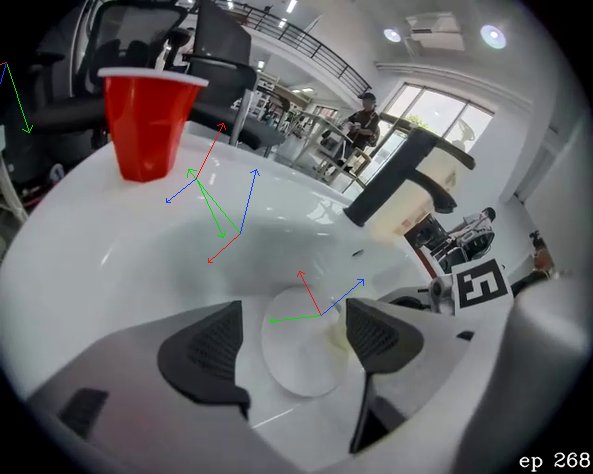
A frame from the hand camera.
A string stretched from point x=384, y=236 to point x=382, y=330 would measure 27.0cm.
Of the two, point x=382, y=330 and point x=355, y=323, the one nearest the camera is point x=382, y=330.
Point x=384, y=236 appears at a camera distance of 26.8cm.
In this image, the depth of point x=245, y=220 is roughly 12.0cm.
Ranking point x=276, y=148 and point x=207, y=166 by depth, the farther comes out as point x=276, y=148.
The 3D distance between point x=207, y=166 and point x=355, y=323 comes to 18.1cm.
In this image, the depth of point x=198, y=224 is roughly 9.4cm.
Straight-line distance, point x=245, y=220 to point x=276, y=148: 251.1cm.
